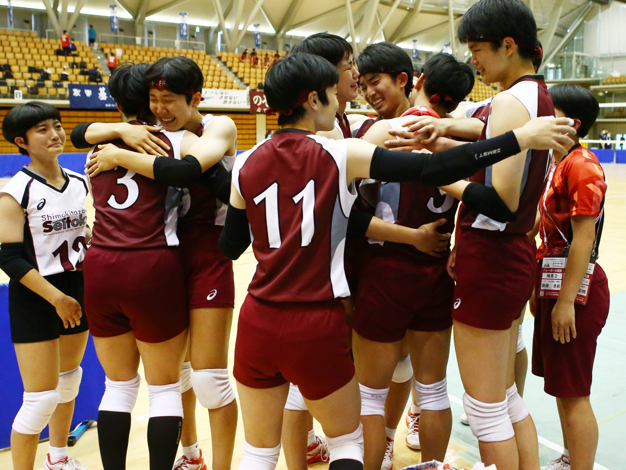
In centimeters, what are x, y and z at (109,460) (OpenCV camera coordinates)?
(-82, 91, 217)

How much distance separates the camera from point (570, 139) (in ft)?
5.09

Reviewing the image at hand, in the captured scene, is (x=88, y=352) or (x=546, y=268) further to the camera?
(x=88, y=352)

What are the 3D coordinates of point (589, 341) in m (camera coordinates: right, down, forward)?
(1.17, 0.45, 2.31)

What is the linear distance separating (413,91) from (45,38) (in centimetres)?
2242

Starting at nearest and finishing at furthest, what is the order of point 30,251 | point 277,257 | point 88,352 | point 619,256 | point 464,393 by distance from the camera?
point 277,257, point 464,393, point 30,251, point 88,352, point 619,256

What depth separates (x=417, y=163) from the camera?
5.31 ft

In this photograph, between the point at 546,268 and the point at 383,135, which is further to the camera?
the point at 546,268

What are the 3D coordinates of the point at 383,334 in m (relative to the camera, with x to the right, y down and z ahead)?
(0.28, 0.40, 2.16)

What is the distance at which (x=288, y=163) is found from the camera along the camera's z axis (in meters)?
1.66

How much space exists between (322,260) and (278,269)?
5.5 inches

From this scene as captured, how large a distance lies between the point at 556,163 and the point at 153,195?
71.7 inches

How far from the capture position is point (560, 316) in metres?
2.23

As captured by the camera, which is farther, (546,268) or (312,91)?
(546,268)

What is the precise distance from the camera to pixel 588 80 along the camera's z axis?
32038mm

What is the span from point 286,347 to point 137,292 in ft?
2.48

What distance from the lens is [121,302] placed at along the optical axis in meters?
2.09

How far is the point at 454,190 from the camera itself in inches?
73.5

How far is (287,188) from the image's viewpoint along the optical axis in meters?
1.66

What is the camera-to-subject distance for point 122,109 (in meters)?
2.33

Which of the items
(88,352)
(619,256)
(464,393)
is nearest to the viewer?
(464,393)

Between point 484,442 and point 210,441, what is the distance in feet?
5.29

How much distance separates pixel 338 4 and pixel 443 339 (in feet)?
89.9
